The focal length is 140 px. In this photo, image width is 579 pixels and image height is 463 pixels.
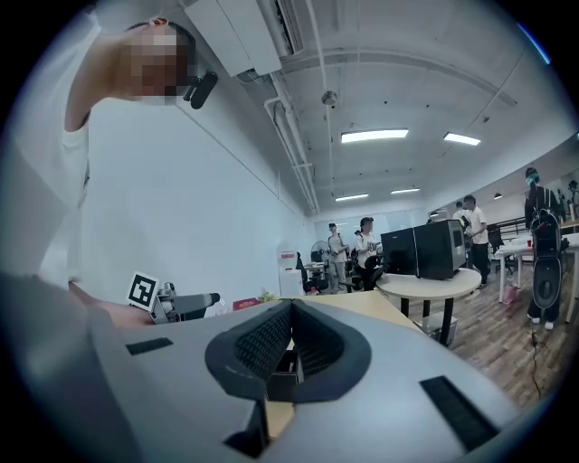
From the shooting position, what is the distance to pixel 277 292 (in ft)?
6.30

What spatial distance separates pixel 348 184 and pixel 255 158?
16.140 ft

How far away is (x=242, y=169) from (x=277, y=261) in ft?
4.57

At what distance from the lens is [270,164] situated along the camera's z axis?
234.4 centimetres

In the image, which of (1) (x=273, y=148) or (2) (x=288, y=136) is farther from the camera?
(1) (x=273, y=148)

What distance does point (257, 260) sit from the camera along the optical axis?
151.4 cm

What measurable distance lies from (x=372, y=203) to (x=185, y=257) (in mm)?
6205

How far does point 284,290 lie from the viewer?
2.01 metres

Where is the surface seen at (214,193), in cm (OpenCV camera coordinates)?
(-60.3, -29.8, 98.3)

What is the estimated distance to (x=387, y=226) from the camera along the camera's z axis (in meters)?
5.00

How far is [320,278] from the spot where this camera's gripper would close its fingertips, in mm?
3133

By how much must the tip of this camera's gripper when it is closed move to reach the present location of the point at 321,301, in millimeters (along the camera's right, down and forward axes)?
(238, 475, 841)

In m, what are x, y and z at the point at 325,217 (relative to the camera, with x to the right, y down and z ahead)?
(1.445, -0.589, 5.616)

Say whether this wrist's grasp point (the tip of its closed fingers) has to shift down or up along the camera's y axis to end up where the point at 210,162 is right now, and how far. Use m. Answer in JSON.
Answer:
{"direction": "up", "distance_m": 0.609}

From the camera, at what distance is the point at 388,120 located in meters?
2.19

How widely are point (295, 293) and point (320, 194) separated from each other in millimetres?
4701

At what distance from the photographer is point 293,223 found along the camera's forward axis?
11.063 ft

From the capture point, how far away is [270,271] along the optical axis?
1.82m

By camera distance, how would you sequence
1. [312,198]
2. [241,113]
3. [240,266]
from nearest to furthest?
1. [240,266]
2. [241,113]
3. [312,198]

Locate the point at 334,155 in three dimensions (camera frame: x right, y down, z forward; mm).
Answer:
(1290, -2247, 3655)

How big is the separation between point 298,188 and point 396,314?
4.28 meters

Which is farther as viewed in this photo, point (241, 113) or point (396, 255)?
point (241, 113)

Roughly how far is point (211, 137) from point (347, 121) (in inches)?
113.82

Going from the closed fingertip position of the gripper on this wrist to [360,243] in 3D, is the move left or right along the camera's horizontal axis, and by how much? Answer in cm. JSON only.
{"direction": "right", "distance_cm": 117.8}

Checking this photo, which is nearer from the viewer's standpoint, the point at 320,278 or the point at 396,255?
the point at 396,255

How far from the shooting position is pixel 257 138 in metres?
1.89

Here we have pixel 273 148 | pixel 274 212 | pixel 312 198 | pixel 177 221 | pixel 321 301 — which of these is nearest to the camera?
pixel 177 221
